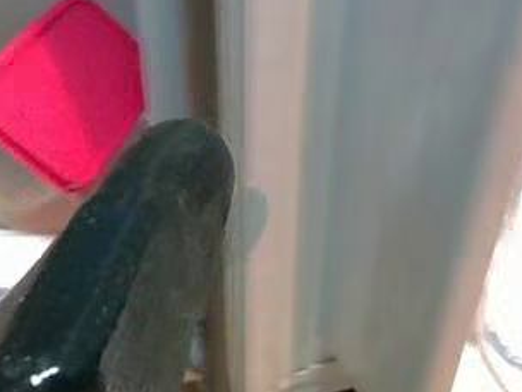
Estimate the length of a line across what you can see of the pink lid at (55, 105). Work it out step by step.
Physical size ~ 7.4 cm
Opposite edges: (14, 153), (123, 29)
Apparent size = sqrt((123 - 14)**2 + (153 - 29)**2) = 165 px
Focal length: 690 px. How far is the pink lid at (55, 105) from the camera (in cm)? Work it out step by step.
Depth = focal length * physical size / apparent size = 690 * 7.4 / 165 = 30.9 cm
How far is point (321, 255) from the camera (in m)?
0.226
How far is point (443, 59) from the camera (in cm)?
15.9
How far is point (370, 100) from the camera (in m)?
0.190
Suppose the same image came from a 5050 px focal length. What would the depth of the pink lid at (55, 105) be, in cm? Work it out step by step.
Depth = focal length * physical size / apparent size = 5050 * 7.4 / 165 = 226.5 cm
